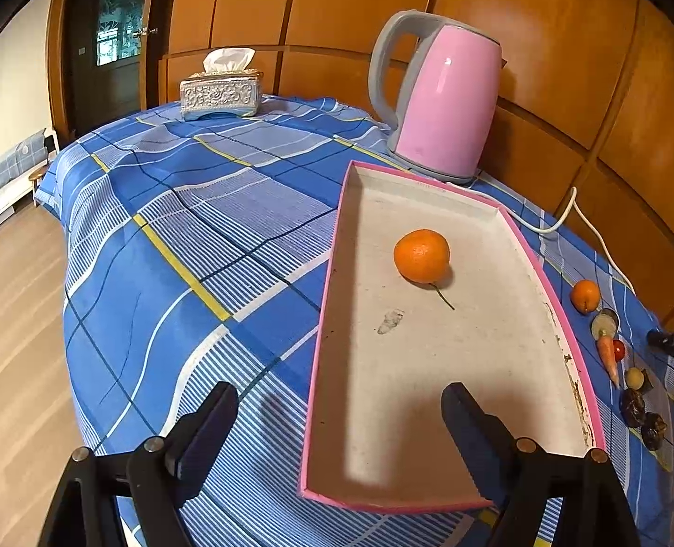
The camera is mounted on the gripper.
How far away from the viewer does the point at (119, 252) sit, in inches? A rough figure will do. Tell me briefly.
The camera sees the point at (119, 252) at a depth of 8 inches.

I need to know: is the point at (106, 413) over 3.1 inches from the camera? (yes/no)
Yes.

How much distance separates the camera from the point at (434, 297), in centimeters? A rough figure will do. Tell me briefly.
The camera is separated from the point at (434, 297) by 20 centimeters.

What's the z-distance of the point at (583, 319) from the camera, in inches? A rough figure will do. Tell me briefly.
In this image, the depth of the point at (583, 319) is roughly 9 inches.

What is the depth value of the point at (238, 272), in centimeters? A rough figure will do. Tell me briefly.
The camera is separated from the point at (238, 272) by 19 centimeters.

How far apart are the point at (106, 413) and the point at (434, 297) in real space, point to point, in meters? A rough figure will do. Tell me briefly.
Going straight from the point at (106, 413) to the point at (434, 297) covers 0.26 meters.

